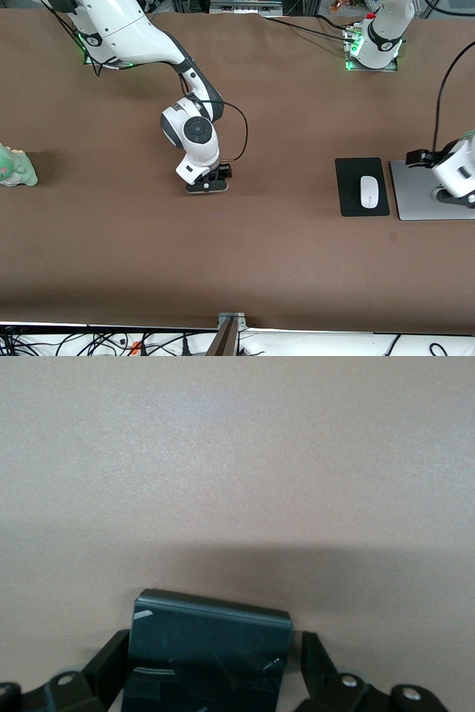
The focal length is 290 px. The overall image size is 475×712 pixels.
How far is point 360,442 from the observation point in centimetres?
13.7

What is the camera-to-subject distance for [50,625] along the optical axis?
14.2cm

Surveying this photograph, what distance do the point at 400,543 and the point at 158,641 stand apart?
0.124 m

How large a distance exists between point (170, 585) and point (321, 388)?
0.119m

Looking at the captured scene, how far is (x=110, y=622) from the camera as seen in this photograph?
0.142m

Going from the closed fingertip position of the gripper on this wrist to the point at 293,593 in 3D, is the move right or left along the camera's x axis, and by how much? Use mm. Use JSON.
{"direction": "right", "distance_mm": 38}

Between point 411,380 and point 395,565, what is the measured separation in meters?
0.089

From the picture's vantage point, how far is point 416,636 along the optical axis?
0.145 metres

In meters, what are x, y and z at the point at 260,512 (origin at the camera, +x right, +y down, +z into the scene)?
(0.010, -0.011, 0.139)

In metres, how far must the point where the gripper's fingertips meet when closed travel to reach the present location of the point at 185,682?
0.038

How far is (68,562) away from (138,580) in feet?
0.116

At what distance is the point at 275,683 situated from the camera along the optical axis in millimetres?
131

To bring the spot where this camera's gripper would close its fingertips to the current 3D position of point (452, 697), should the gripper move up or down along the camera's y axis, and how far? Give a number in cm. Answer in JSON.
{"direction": "down", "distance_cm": 2.5}

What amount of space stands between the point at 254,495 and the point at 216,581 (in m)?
0.046

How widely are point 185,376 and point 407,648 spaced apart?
6.80 inches

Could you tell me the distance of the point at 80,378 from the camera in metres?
0.133

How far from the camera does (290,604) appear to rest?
0.143 metres

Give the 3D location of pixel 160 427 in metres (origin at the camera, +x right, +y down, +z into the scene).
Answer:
(-0.037, -0.051, 0.135)

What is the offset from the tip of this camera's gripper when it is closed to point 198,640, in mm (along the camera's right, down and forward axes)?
(-7, -13, -36)

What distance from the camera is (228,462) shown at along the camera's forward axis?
0.449ft

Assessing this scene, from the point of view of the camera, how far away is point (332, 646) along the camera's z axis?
0.475 feet

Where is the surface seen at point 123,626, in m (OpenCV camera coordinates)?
(-0.058, 0.046, 0.143)
